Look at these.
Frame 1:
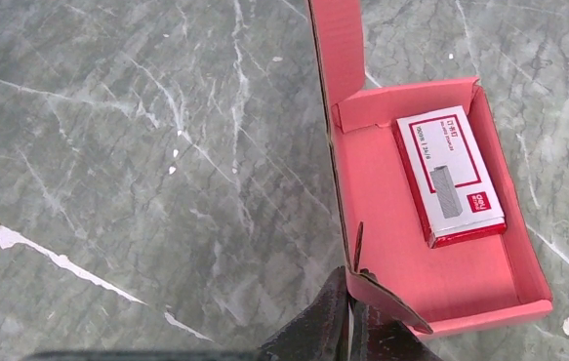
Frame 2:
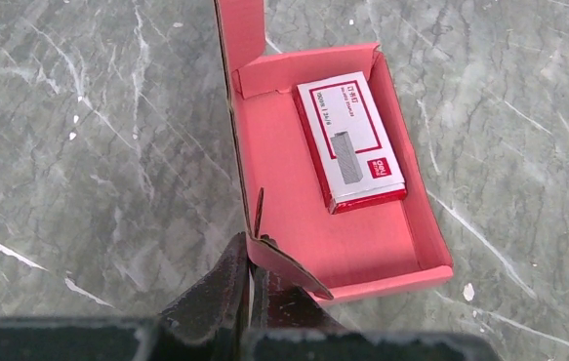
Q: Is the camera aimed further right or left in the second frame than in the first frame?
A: right
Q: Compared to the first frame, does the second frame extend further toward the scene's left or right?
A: right
